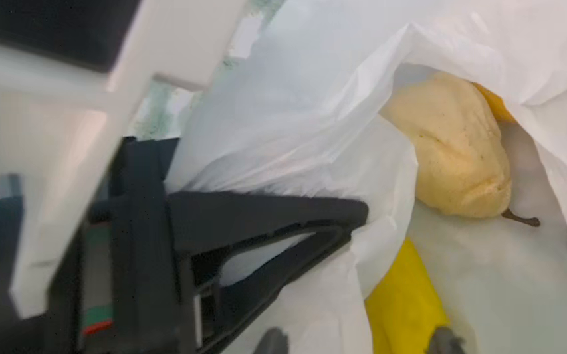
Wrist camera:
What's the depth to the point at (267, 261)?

175mm

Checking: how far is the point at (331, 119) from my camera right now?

158mm

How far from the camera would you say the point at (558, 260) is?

232mm

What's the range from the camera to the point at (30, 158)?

105mm

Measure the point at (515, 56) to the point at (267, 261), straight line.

120mm

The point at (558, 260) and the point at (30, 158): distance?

243mm

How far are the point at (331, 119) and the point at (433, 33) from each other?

56mm

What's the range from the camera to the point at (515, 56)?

160mm

